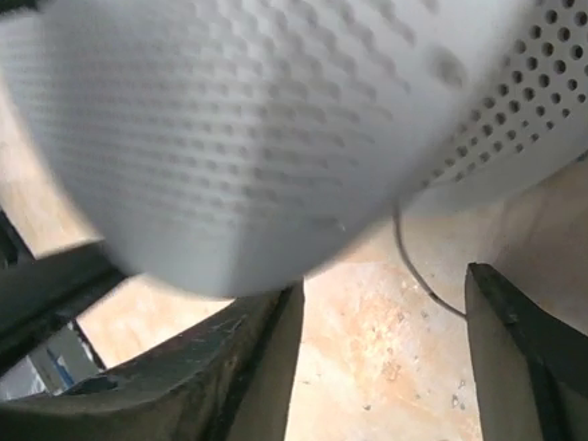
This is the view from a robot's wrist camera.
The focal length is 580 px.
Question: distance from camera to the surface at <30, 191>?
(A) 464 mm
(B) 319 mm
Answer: A

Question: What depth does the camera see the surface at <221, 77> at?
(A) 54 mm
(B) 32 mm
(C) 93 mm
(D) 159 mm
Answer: C

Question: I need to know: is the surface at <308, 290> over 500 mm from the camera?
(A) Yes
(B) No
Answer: B

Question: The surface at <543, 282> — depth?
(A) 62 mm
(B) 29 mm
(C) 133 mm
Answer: C

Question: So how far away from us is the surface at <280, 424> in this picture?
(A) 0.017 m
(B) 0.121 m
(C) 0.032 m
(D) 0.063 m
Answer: B

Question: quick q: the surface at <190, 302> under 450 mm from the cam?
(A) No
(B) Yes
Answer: B

